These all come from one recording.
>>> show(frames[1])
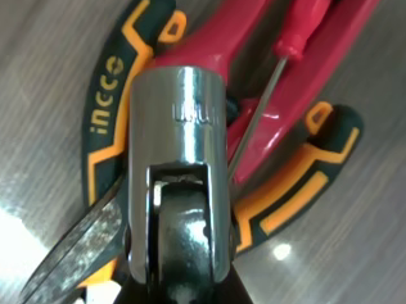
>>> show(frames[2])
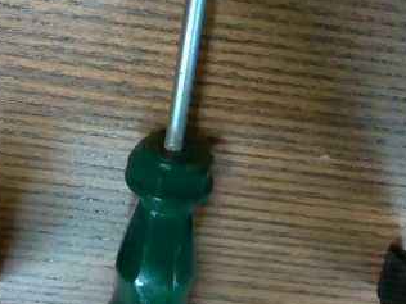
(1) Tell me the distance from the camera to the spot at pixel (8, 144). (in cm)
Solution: That's 8.3 centimetres.
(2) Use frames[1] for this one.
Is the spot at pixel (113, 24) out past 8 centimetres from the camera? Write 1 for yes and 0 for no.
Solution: 1
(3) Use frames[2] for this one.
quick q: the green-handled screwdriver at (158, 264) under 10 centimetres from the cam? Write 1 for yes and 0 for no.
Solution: 1
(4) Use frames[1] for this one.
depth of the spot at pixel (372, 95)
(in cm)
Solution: Estimated at 16.2 centimetres.
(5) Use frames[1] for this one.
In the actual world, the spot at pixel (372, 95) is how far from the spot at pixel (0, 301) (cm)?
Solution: 16.5 centimetres
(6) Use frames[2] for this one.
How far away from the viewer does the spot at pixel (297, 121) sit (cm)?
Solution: I'd say 8.1 centimetres.
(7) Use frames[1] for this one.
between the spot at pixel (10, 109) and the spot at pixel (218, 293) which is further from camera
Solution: That's the spot at pixel (10, 109).
